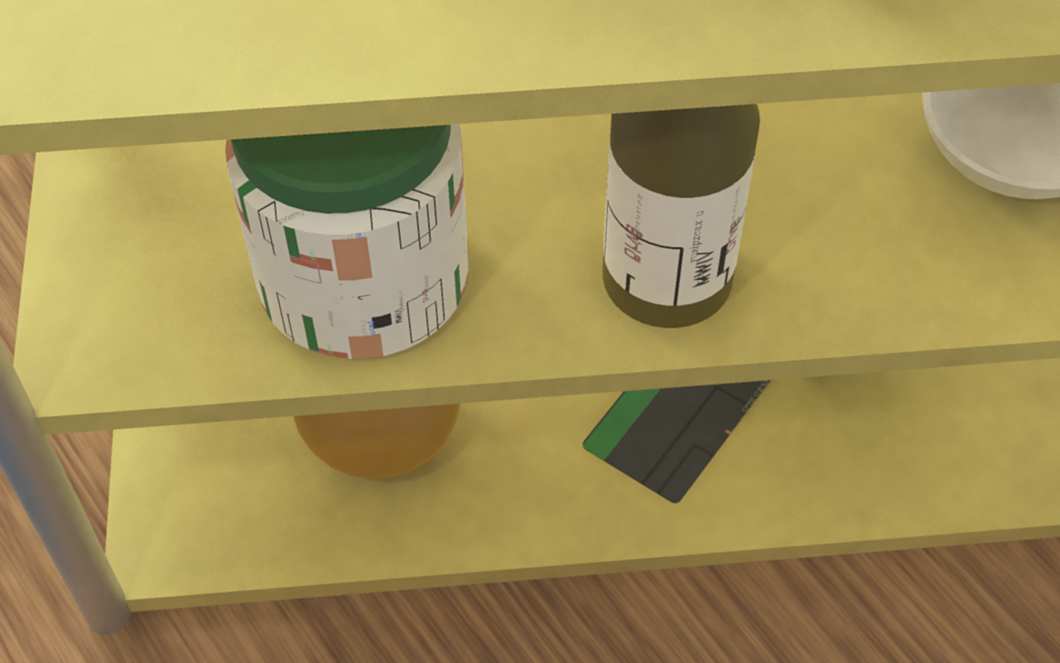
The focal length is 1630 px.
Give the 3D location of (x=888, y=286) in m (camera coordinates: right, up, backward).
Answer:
(0.137, 0.017, -0.624)

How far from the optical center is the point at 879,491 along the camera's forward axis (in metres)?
0.75

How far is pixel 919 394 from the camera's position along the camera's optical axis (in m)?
0.78

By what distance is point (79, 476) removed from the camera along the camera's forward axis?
77.1 centimetres

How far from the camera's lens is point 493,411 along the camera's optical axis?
2.545 ft

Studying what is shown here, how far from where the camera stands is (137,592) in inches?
28.49

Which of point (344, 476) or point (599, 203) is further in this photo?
point (344, 476)

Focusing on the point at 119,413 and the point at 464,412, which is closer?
the point at 119,413

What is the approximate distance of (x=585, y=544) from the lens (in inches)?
28.98

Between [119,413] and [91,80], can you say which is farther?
[119,413]

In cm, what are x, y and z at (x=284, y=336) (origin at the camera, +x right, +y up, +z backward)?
(-9.2, -0.2, -61.2)

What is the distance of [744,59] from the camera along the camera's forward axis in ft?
1.57

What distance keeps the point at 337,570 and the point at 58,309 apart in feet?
0.61

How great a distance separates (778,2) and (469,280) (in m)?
0.18

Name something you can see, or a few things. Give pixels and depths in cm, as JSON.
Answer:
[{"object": "bottle", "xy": [676, 210], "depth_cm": 55.4}, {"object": "jar", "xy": [354, 234], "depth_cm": 53.8}]

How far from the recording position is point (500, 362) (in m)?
0.60

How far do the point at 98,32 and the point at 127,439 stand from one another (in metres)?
0.32

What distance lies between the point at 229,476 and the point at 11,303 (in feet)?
0.54
